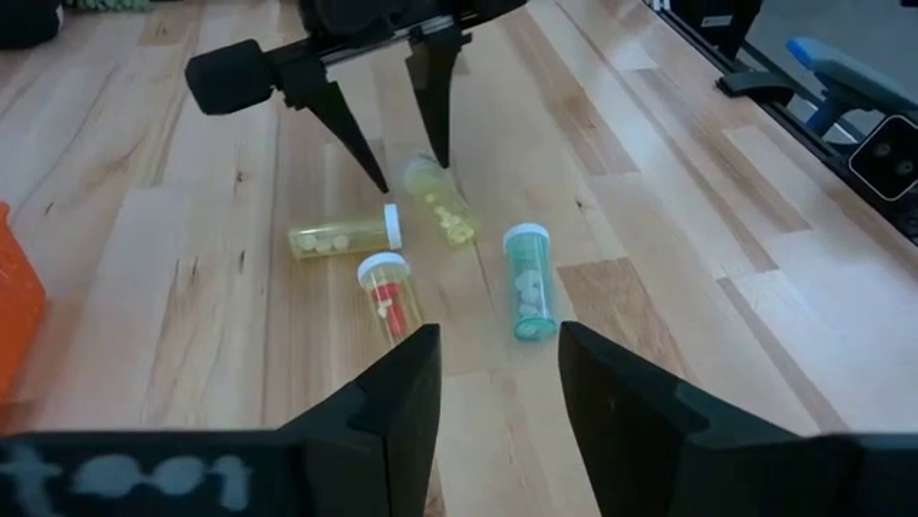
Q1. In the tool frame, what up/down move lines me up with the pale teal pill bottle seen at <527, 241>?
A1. Down by 21 mm.

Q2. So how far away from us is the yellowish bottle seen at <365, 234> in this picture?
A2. 270 mm.

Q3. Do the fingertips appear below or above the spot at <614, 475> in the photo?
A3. Above.

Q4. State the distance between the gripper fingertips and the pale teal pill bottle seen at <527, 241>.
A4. 154 mm.

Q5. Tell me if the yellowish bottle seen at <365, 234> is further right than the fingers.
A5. No.

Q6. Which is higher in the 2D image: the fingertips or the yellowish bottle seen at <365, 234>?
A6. The yellowish bottle seen at <365, 234>.

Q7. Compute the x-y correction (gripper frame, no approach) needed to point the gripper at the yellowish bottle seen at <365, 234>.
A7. Left by 67 mm, then down by 21 mm.

